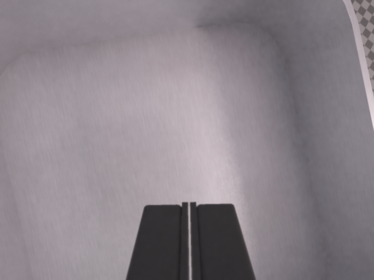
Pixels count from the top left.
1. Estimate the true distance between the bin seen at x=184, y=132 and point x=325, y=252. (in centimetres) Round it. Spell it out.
Twenty centimetres.
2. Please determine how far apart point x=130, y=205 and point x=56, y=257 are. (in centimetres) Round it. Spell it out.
Eight centimetres.
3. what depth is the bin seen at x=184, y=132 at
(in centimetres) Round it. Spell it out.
Twenty-four centimetres.
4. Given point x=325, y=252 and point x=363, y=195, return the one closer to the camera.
Point x=363, y=195.
